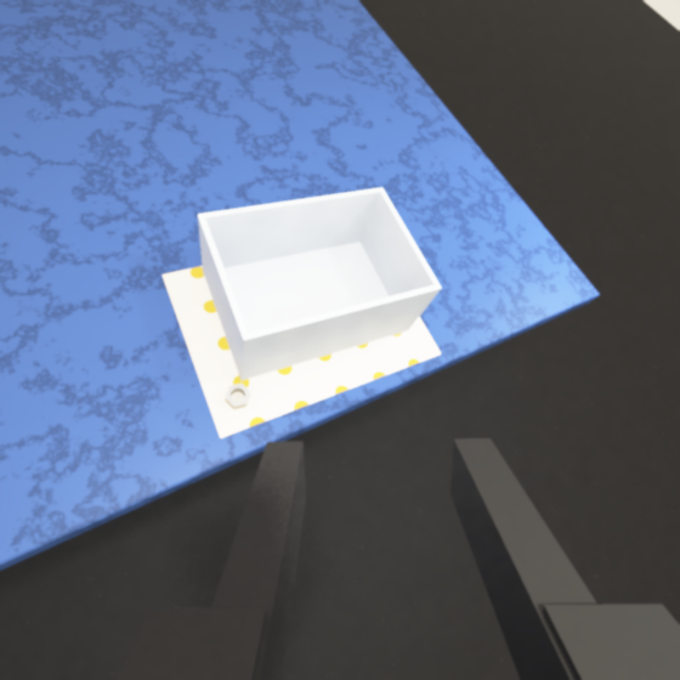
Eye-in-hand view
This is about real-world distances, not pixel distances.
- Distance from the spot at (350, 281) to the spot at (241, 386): 9 inches
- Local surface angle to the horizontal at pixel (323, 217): 90 deg
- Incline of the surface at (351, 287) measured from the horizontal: 0 deg
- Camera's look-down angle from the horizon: 59 deg
